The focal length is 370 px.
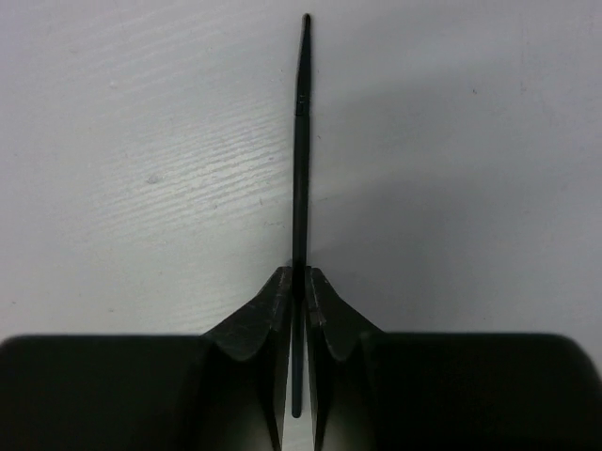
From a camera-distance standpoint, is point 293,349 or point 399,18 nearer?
point 399,18

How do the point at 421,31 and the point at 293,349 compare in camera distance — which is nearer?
the point at 421,31

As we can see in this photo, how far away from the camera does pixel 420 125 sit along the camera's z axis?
13.8 cm

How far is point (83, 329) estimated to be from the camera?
160mm

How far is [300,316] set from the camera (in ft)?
0.494

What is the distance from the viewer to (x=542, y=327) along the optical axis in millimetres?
149

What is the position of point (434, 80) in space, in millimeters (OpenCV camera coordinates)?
(50, -53, 135)

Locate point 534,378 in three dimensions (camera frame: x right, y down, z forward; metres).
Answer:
(0.020, 0.013, 0.031)

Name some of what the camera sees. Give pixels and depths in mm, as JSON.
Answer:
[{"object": "thin black brush", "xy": [301, 142], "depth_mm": 139}]

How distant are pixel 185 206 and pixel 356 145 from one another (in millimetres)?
71

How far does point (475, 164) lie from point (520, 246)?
0.122ft

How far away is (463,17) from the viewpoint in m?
0.131

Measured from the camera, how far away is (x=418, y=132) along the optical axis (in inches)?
5.45

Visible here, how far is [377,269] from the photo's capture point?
14.8 cm

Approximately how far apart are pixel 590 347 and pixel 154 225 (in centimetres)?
18.4

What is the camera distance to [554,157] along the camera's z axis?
137 millimetres

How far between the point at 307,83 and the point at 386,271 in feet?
0.257
